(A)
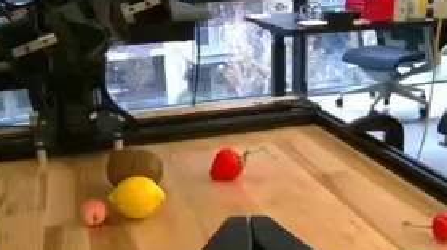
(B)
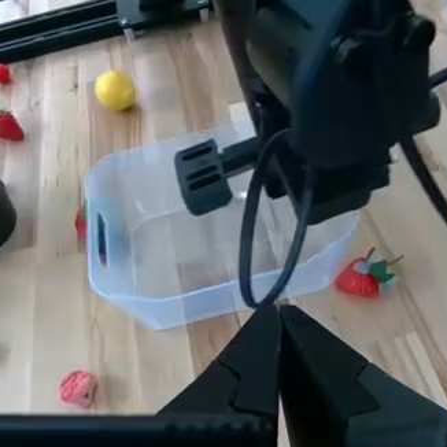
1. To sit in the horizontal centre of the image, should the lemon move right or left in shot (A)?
right
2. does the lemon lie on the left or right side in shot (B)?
left
